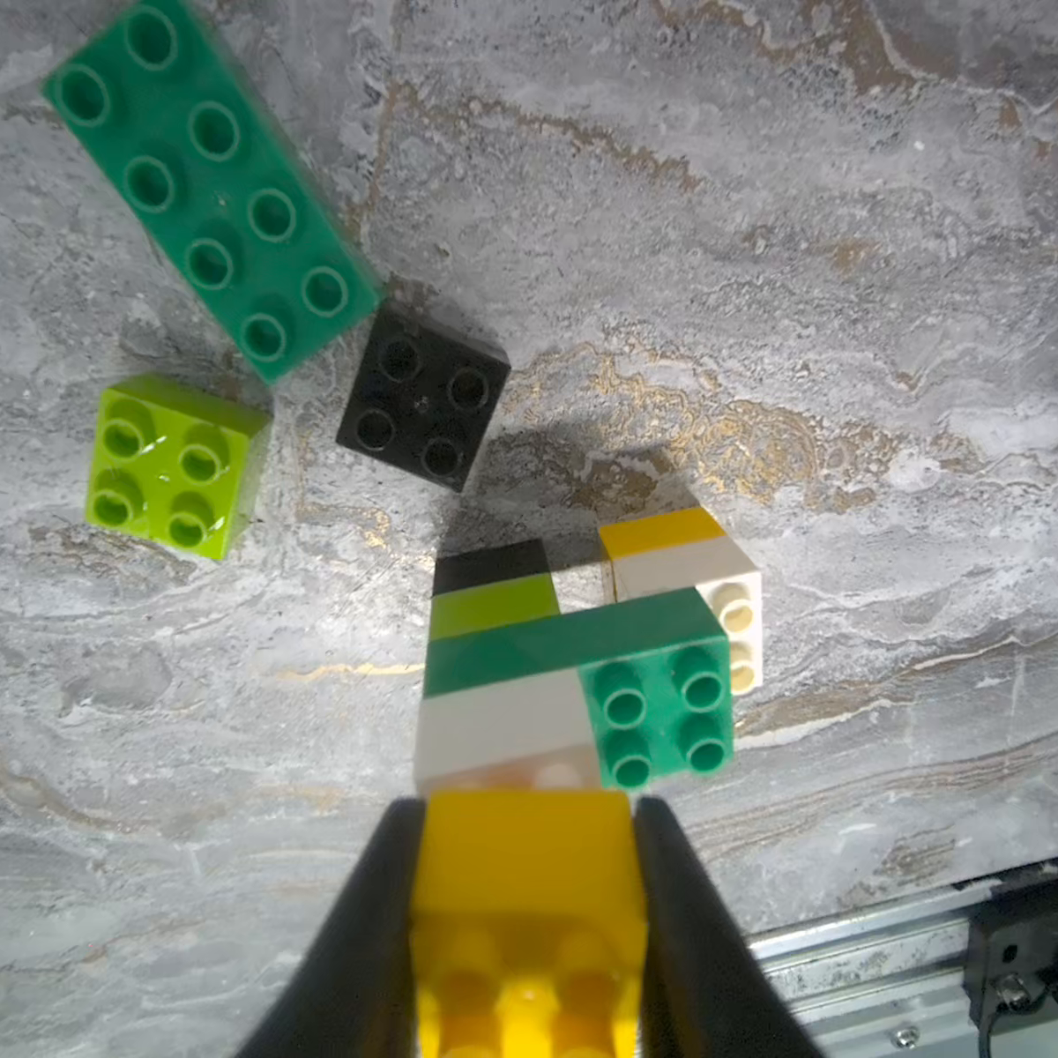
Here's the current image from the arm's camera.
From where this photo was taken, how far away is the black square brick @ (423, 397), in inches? 5.4 in
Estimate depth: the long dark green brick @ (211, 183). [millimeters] 118 mm
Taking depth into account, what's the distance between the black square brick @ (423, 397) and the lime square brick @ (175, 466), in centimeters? 5.8 cm
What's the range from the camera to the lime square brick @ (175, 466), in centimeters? 13.5 cm
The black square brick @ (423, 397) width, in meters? 0.031 m
